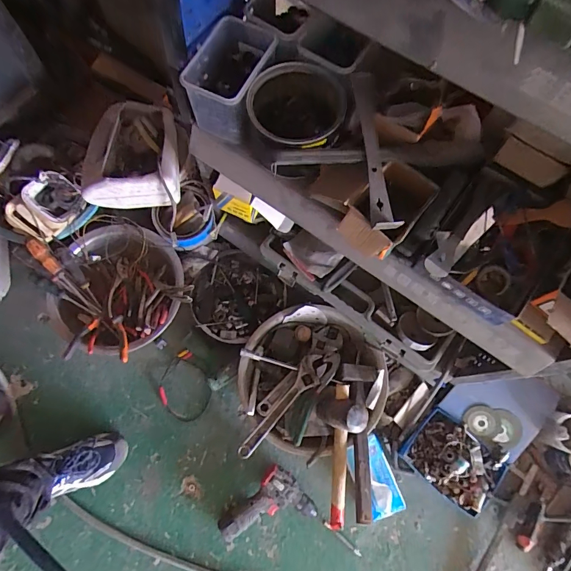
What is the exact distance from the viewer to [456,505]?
2.975 feet

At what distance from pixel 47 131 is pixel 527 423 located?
1.555m

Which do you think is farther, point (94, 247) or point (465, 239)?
point (94, 247)

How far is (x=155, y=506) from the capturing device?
938 mm

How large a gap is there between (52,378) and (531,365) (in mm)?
1104

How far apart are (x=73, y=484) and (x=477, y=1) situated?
43.52 inches

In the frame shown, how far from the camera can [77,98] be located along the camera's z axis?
116.5 cm

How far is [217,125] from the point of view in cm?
66.7

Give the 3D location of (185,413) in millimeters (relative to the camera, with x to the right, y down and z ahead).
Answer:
(-258, 331, 995)

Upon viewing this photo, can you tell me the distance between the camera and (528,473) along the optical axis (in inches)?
37.34

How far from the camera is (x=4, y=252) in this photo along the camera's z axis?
3.509 ft

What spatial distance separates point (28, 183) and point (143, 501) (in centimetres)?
82.1

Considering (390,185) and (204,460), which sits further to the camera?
(204,460)

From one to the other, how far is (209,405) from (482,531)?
735 mm

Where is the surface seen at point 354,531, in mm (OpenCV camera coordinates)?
(167, 594, 929)

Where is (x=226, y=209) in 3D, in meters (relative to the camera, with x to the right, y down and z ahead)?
(-0.143, -0.184, 0.934)

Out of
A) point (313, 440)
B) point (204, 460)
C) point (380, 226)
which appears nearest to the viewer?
point (380, 226)

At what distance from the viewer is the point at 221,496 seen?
0.956m

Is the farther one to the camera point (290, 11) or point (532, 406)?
point (532, 406)

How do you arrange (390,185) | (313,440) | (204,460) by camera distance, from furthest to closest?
(204,460) > (313,440) > (390,185)

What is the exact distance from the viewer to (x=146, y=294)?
1.029 metres

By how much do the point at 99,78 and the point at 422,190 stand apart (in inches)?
42.21

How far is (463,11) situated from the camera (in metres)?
0.294
